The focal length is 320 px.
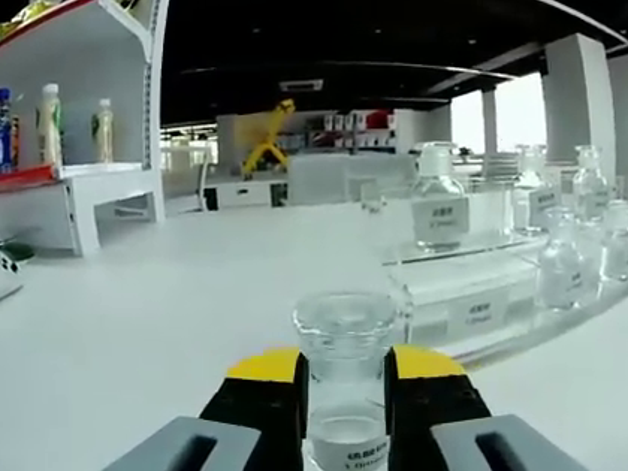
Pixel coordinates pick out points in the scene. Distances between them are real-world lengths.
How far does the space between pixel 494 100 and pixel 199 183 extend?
5.112 metres

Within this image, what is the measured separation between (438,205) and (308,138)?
5.562 metres

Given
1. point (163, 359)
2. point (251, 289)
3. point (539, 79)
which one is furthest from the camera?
point (539, 79)

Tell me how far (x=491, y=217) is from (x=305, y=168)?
32.93 inches

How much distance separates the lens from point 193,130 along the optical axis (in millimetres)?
5103

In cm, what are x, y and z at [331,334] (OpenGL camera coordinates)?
(0.5, -3.1, -9.4)

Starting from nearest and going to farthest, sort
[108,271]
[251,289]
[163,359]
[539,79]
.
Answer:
[163,359], [251,289], [108,271], [539,79]

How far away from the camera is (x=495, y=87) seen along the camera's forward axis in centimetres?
451.1

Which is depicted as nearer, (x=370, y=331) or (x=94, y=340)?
(x=370, y=331)

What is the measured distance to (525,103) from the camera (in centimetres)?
397.7

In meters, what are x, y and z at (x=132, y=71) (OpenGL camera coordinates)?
(-0.520, 0.429, -0.681)

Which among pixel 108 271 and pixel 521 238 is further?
pixel 108 271

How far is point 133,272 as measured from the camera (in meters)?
0.420

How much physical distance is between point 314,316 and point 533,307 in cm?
19.6

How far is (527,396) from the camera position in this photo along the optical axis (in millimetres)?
147

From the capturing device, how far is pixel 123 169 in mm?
638

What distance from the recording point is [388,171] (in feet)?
3.626

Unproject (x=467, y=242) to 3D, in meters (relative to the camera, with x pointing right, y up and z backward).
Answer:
(0.121, -0.008, -0.230)

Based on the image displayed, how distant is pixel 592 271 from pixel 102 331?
47.8cm

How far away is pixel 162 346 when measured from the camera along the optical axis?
0.806 ft

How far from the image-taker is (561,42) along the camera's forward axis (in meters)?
2.744

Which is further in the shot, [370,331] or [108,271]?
[108,271]

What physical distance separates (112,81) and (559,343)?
1040 mm
